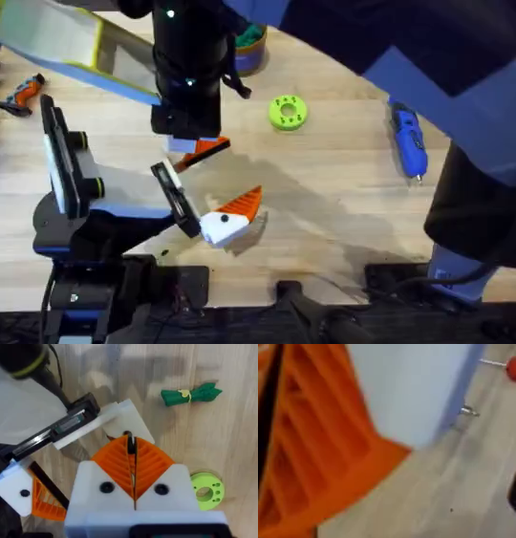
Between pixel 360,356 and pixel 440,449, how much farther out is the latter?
0.418 m
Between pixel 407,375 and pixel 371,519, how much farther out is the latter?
0.297 m
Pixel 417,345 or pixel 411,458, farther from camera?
pixel 411,458
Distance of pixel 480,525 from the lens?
0.433 m
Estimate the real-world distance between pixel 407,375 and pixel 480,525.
0.352 m
